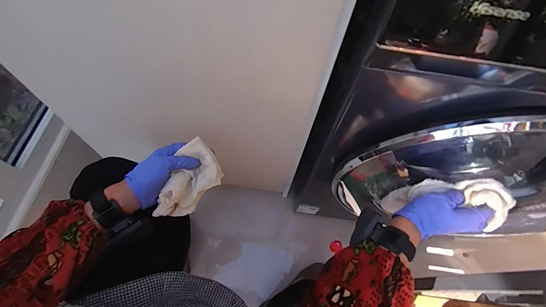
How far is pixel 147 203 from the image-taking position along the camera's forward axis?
1.491 feet

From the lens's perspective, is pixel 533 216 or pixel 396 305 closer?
pixel 396 305

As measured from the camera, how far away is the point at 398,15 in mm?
468

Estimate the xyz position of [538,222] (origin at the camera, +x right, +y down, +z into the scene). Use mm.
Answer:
(574, 148, 604)

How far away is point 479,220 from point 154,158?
533 millimetres

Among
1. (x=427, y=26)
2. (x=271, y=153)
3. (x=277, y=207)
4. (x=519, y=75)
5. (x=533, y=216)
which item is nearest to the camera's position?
(x=519, y=75)

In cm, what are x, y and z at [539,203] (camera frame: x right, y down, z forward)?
(55.1, 10.4, 57.9)

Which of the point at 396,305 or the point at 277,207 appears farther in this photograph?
the point at 277,207

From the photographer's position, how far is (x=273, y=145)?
103.7 cm

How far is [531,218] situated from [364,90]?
470mm

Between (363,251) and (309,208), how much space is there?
1.466 feet

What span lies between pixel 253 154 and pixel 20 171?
662 millimetres

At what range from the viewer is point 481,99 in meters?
0.371

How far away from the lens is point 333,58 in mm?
408

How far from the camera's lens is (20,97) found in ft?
3.928

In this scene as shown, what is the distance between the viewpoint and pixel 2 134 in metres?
1.209

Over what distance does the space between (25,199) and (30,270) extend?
48.8cm

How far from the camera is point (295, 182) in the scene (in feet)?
2.597

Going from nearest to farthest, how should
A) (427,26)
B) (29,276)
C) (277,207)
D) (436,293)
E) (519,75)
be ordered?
(519,75) < (29,276) < (427,26) < (436,293) < (277,207)

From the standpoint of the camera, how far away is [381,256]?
38.9cm

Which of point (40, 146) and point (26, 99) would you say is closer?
point (40, 146)

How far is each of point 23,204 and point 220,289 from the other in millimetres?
598

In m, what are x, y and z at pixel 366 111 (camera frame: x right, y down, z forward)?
(0.190, -0.084, 0.565)
